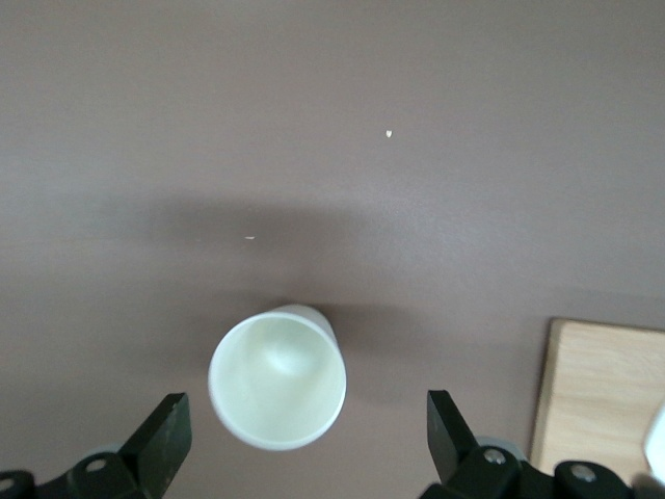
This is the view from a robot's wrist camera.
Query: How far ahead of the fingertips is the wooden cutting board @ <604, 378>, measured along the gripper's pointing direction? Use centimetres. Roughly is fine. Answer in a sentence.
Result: Measured along the approach axis, the fingertips are short of the wooden cutting board @ <604, 378> by 11 cm.
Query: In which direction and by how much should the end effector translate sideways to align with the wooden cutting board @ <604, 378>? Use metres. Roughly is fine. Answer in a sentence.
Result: The horizontal offset in the image from the tool tip to the wooden cutting board @ <604, 378> is 0.20 m to the right.
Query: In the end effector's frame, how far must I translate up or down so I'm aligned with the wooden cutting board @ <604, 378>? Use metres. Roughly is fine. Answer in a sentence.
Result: In the gripper's frame, the vertical correction needed to align with the wooden cutting board @ <604, 378> is 0.04 m down.
